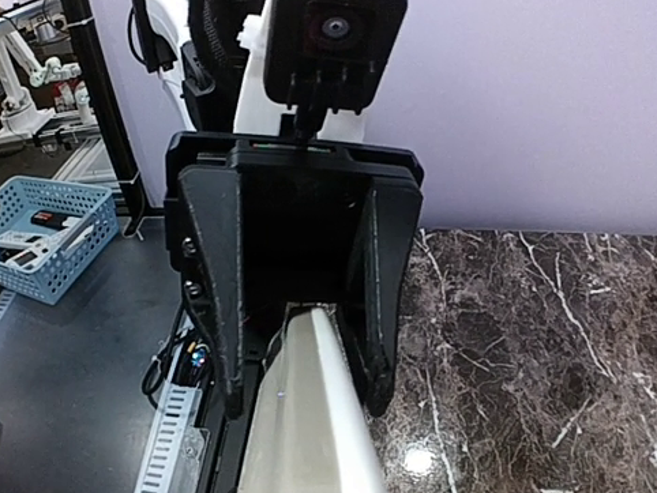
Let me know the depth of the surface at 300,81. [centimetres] 14.3 centimetres
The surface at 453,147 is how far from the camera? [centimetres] 67.9 centimetres
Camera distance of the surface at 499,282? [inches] 24.7 inches
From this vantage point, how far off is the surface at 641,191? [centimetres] 69.4 centimetres
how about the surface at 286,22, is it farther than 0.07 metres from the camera yes
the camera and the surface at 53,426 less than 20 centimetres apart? no
